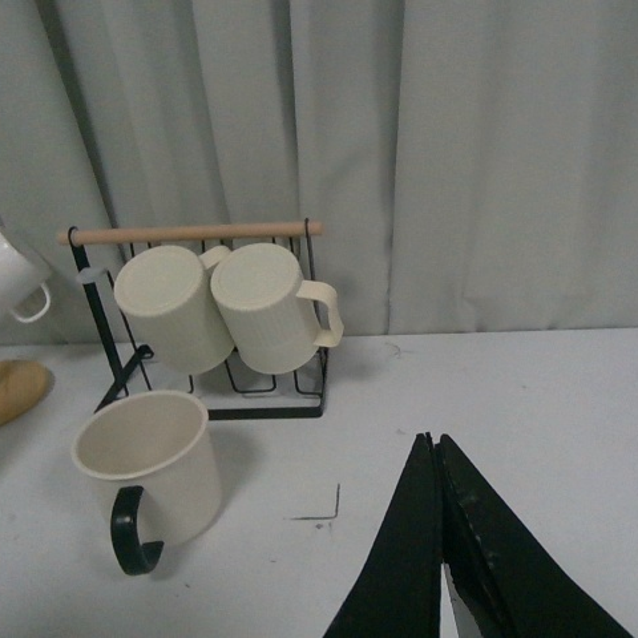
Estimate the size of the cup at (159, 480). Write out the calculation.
Physical span ≈ 11.8 cm
Edge pixels: (123, 398), (186, 540)
Apparent span = √((186 − 123)² + (540 − 398)²) = 155 px
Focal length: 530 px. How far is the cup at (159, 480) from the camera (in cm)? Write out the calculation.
Depth = focal length × physical span / apparent span = 530 × 11.8 / 155 = 40.3 cm
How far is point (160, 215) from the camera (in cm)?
52.8
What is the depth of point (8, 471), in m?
0.467
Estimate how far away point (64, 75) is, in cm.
48.3
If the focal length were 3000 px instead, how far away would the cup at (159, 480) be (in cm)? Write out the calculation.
Depth = focal length × physical span / apparent span = 3000 × 11.8 / 155 = 228.4 cm
